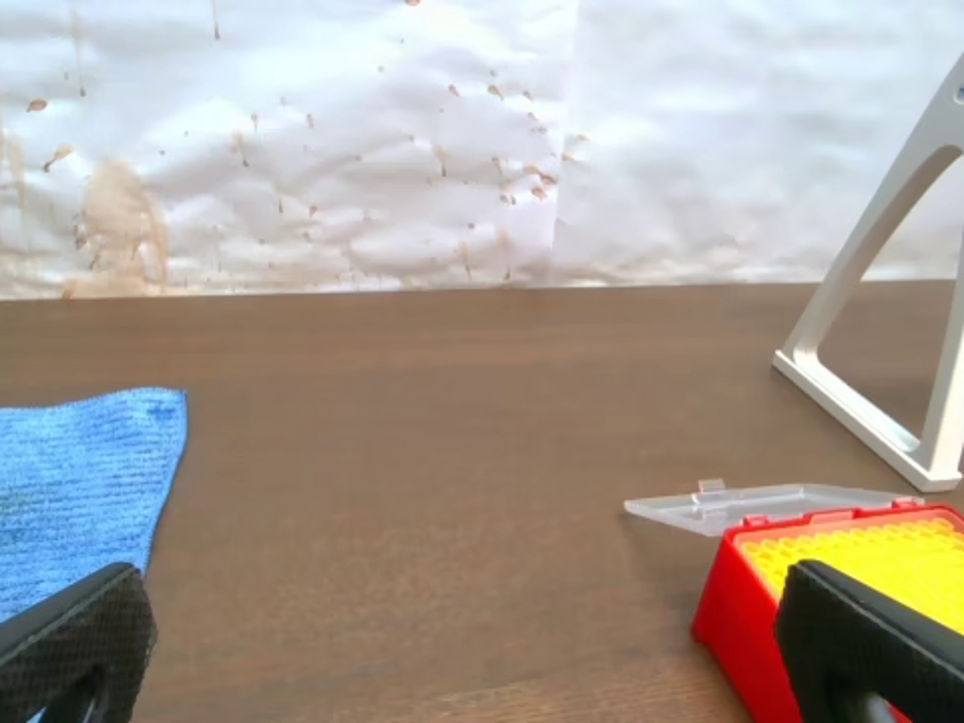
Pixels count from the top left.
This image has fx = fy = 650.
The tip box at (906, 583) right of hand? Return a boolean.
True
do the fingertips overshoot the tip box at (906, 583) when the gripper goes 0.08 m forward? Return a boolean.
False
